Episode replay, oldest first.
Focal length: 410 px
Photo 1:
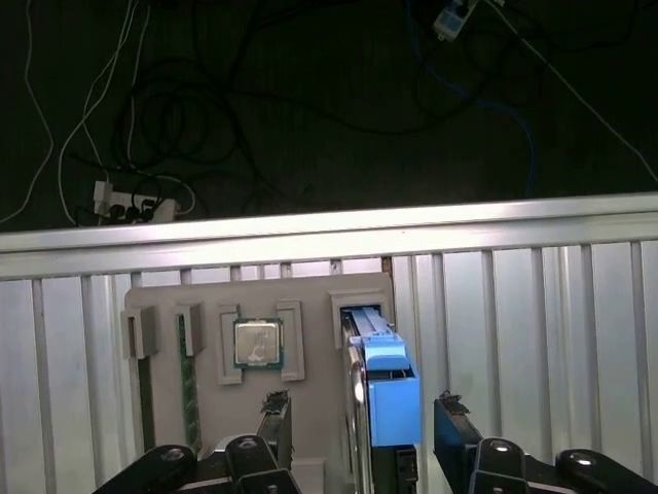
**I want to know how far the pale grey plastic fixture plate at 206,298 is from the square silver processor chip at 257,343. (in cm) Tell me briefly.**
roughly 5.3 cm

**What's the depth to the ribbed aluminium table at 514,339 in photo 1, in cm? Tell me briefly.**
Somewhere near 31.9 cm.

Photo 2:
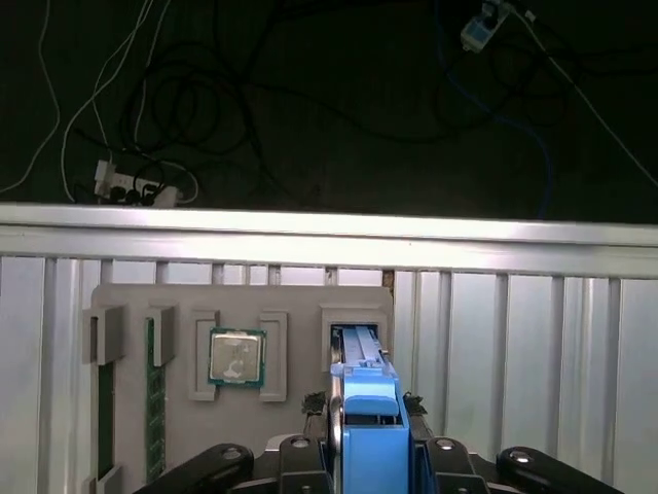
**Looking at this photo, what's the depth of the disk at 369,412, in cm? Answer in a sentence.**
It's about 13.9 cm away.

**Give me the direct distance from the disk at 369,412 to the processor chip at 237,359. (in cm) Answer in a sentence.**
It's about 14.6 cm.

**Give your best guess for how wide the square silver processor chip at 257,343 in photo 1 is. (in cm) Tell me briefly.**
Roughly 3.5 cm.

